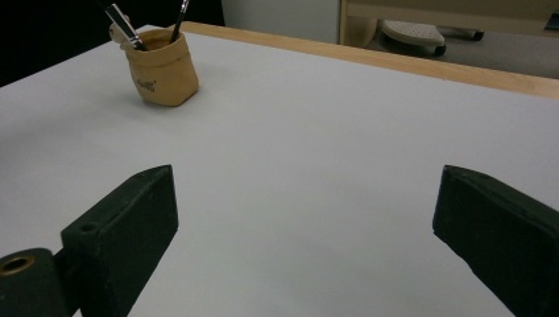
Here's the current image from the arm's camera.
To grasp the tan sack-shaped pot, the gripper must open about 7.7 cm.
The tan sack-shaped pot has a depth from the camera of 34.2 cm.
